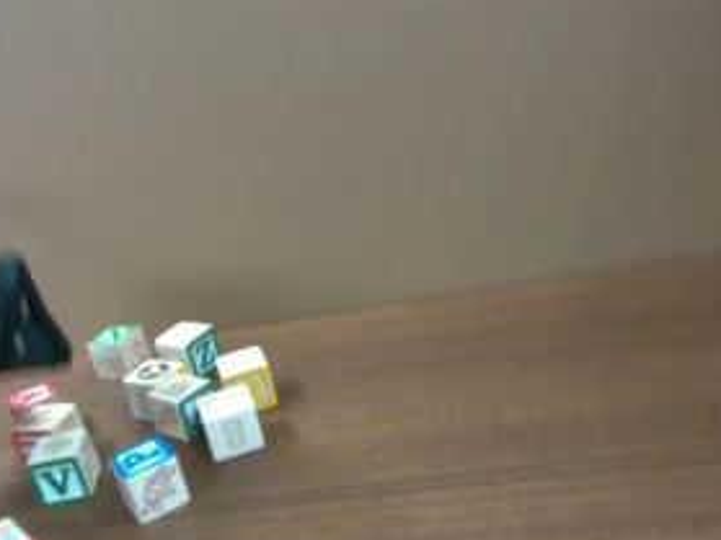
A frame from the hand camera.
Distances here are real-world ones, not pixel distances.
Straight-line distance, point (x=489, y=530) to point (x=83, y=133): 0.401 m.
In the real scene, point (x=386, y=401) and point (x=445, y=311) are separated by 0.125 m, point to point.
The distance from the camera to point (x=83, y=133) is 0.599 m.
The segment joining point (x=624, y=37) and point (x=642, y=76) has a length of 0.029 m.
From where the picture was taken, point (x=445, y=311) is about 0.607 m away.
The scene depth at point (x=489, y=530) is 0.376 m.
